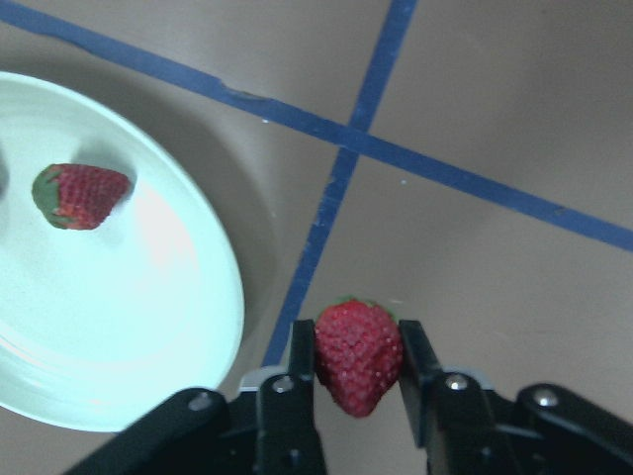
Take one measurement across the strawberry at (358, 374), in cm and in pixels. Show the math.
True size ≈ 3.6 cm
Edges: (357, 300), (360, 416)
Apparent size = √((360 − 357)² + (416 − 300)²) = 116 px
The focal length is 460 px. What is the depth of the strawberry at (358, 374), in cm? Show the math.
Depth = focal length × true size ÷ apparent size = 460 × 3.6 ÷ 116 = 14.3 cm
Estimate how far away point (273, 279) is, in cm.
24.4
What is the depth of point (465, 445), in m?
0.082
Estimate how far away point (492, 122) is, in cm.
19.9
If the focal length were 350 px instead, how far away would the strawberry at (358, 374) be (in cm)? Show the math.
Depth = focal length × true size ÷ apparent size = 350 × 3.6 ÷ 116 = 10.9 cm
